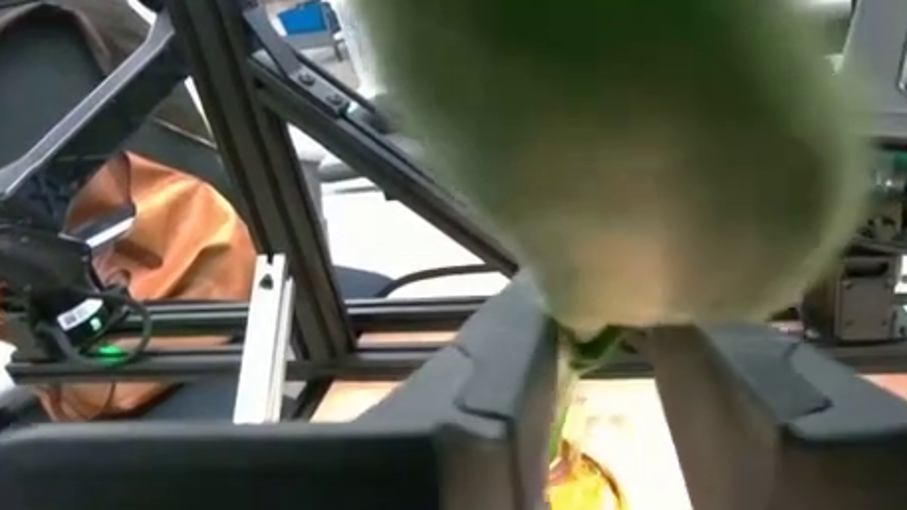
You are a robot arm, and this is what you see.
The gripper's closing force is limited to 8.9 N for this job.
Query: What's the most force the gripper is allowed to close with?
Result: 8.9 N
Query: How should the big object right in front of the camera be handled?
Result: Hold it with a gentle, steady grip so it doesn't get bruised or slip.
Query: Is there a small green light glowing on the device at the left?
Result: Yes, it's lit green.
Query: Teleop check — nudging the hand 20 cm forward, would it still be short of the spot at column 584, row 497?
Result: No.
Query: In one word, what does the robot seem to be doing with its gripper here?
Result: Grasping
